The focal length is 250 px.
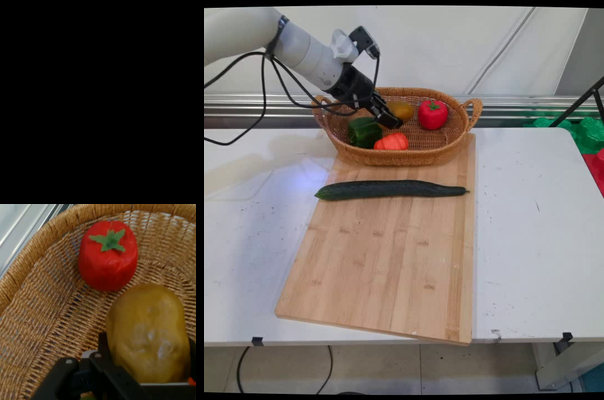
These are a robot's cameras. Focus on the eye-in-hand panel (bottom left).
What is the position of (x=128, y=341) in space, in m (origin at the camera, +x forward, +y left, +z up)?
(0.143, -0.017, -0.023)

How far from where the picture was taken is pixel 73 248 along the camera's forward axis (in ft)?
1.006

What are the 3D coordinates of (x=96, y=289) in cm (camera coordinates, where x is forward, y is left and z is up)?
(29.1, 0.2, 1.5)

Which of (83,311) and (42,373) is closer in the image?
(42,373)

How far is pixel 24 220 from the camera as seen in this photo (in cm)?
39.0

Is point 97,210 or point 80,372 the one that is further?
point 97,210

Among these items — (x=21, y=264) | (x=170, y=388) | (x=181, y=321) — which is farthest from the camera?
(x=21, y=264)

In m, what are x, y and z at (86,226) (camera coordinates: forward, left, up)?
(0.302, 0.014, 0.093)

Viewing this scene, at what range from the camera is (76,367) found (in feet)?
0.423

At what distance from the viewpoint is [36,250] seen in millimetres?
276

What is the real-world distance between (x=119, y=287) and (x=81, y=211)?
10.1 cm

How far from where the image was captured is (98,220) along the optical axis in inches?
11.95

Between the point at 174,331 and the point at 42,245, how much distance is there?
0.628 ft

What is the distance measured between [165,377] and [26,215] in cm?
34.8

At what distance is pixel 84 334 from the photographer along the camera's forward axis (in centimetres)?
28.5

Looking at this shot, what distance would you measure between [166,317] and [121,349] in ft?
0.108

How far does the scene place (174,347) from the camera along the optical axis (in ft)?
0.459

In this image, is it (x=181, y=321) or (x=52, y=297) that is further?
(x=52, y=297)

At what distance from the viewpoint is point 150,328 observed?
142 millimetres

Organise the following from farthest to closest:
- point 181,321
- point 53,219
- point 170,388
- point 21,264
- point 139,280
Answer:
1. point 139,280
2. point 53,219
3. point 21,264
4. point 181,321
5. point 170,388

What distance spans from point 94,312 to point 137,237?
0.370 feet

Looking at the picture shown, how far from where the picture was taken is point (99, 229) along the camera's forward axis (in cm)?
27.4

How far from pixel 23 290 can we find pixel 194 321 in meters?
0.196
